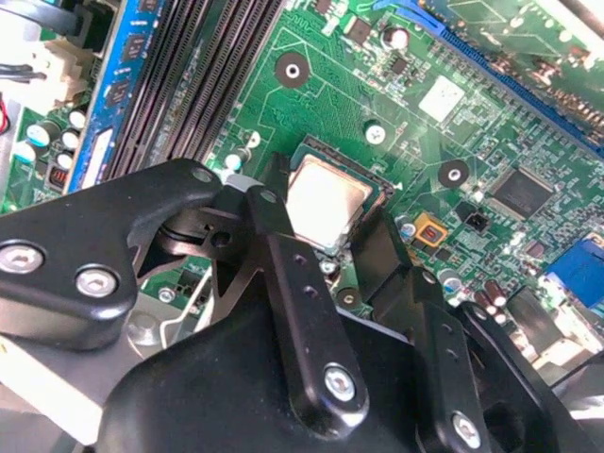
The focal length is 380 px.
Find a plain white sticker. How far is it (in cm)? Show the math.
Position in the image: (445, 94)
Endpoints: (429, 90), (454, 108)
Size in pixels = sqrt((454 - 429)^2 + (108 - 90)^2) = 31 px
Actual size: about 1.1 cm
Depth = focal length * actual size / size in pixels = 380 * 1.1 / 31 = 13.5 cm
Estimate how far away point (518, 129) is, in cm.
14.0
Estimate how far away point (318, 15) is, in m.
0.123
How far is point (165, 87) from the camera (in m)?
0.131
